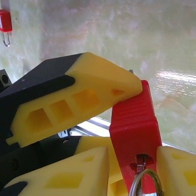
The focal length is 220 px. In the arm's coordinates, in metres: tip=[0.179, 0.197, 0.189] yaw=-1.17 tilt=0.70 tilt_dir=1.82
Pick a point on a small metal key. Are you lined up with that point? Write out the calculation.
Small metal key: at (142, 165)
Spot straight below the gripper: (133, 156)
Error right in the image ~ 0.005 m
Error up in the image ~ -0.002 m
Image right, in the arm's axes = (cos(yaw), sin(yaw)) = (cos(-1.17), sin(-1.17)) = (0.390, -0.921)
Image up, in the arm's axes = (-sin(yaw), cos(yaw)) = (0.921, 0.390)
Move = error right * image right + error up * image up = 0.005 * (0.390, -0.921) + (-0.002) * (0.921, 0.390) = (0.000, -0.005) m
Target = tip + move = (0.179, 0.197) + (0.000, -0.005) = (0.179, 0.192) m
Length of the move = sqrt(0.000**2 + (-0.005)**2) = 0.005 m
Lined up (within 0.02 m)? 0.005 < 0.02, so yes
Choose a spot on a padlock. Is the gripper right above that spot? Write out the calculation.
Padlock: at (133, 120)
Spot straight below the gripper: (133, 156)
Error right in the image ~ -0.001 m
Error up in the image ~ 0.016 m
Image right, in the arm's axes = (cos(yaw), sin(yaw)) = (cos(-1.17), sin(-1.17)) = (0.390, -0.921)
Image up, in the arm's axes = (-sin(yaw), cos(yaw)) = (0.921, 0.390)
Move = error right * image right + error up * image up = -0.001 * (0.390, -0.921) + 0.016 * (0.921, 0.390) = (0.014, 0.007) m
Target = tip + move = (0.179, 0.197) + (0.014, 0.007) = (0.193, 0.204) m
Length of the move = sqrt(0.014**2 + 0.007**2) = 0.016 m
Lined up (within 0.02 m)? 0.016 < 0.02, so yes
